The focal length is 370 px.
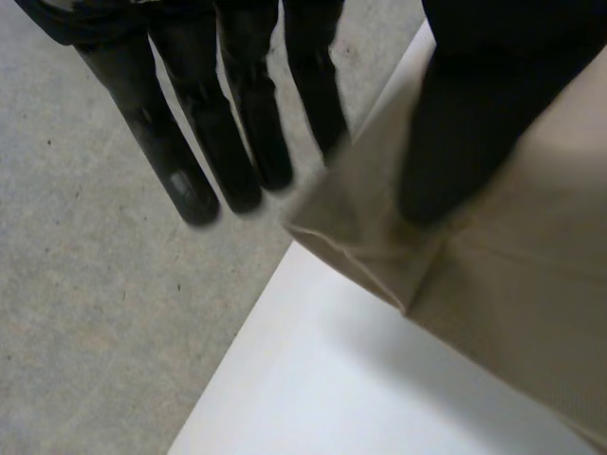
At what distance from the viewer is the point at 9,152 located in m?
0.422

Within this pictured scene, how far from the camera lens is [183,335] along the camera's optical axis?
0.486 m

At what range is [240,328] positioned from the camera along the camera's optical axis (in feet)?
1.669

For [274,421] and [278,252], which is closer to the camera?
[274,421]

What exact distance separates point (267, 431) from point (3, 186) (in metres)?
0.398

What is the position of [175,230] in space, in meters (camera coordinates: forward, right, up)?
(0.483, -0.167, 0.000)

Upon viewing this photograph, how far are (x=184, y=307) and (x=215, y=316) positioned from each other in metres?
0.043

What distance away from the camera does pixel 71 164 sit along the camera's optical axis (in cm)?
44.3

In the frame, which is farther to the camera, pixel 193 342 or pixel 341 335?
pixel 193 342

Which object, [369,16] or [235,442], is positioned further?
[369,16]

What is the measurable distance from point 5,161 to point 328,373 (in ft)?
1.403

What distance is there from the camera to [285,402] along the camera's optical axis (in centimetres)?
35.7

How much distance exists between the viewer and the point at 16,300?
1.393 ft

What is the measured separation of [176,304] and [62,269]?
139 millimetres

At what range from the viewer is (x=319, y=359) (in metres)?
0.358

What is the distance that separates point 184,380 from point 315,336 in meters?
0.216

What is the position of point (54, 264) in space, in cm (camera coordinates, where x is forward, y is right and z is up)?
(43.7, -29.6, -4.1)

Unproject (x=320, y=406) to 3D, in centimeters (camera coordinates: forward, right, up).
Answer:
(32.3, 1.4, -15.3)

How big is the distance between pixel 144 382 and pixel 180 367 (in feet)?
0.151

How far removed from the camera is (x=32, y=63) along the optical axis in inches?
16.92

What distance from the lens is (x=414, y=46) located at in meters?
0.576
